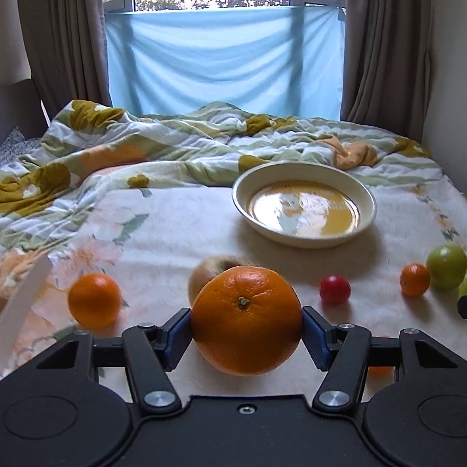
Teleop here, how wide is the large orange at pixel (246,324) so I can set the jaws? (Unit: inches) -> 2.0 in.
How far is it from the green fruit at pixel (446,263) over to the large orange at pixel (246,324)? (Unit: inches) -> 10.7 in.
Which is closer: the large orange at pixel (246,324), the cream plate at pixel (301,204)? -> The large orange.
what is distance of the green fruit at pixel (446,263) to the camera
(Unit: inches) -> 10.8 in.
